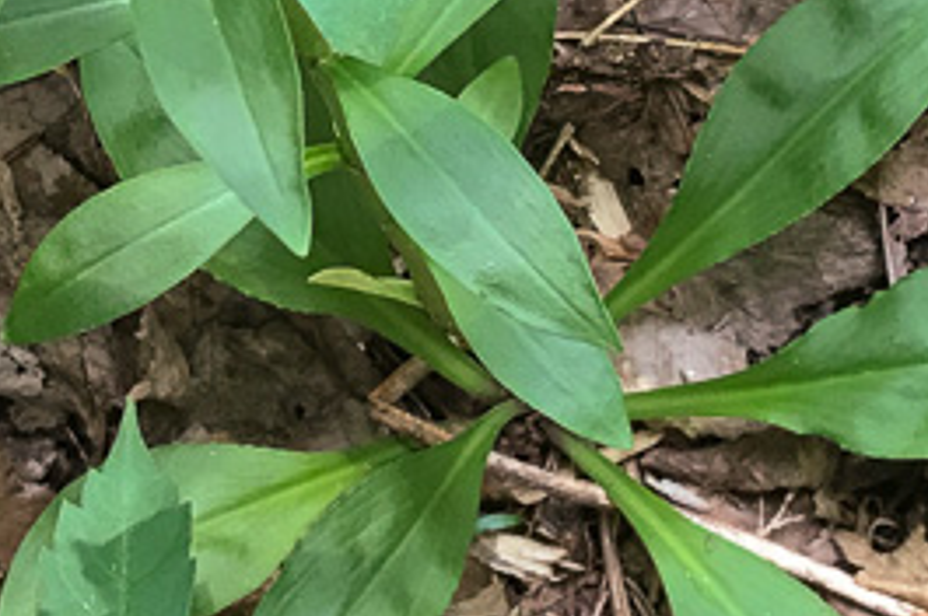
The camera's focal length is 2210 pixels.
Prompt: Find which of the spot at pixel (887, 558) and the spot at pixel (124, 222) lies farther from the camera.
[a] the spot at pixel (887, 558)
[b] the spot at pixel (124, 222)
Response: a

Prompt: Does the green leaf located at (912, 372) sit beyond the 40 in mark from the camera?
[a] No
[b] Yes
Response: a

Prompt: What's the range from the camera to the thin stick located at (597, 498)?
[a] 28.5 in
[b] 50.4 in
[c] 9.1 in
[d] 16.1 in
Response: d

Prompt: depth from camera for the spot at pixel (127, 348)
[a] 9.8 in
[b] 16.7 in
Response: b

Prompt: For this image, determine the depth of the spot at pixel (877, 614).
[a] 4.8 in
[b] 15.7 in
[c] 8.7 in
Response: b

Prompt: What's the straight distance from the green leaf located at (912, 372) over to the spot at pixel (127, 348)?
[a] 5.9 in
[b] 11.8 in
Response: a

